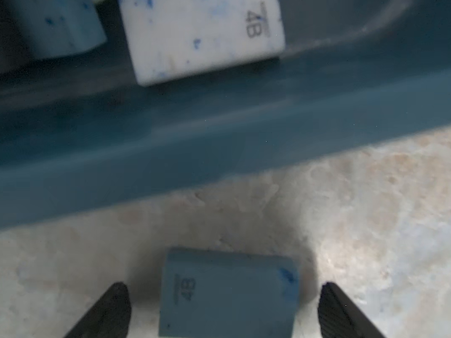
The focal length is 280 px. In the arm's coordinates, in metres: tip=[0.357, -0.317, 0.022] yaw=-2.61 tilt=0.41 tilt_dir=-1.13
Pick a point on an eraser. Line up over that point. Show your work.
Eraser: pixel (228, 296)
Spot straight below the gripper: (226, 293)
Error right in the picture: about 0.001 m
Error up in the picture: about 0.001 m
Picture right, in the arm's axes = (cos(yaw), sin(yaw)) = (cos(-2.61), sin(-2.61)) = (-0.862, -0.507)
Picture up, in the arm's axes = (-sin(yaw), cos(yaw)) = (0.507, -0.862)
Move = error right * picture right + error up * picture up = 0.001 * (-0.862, -0.507) + 0.001 * (0.507, -0.862) = (0.000, -0.001) m
New position = tip + move = (0.357, -0.317) + (0.000, -0.001) = (0.357, -0.318) m
Length of the move = sqrt(0.000^2 + (-0.001)^2) = 0.001 m
Lined up already (within 0.02 m)? 0.001 < 0.02, so yes
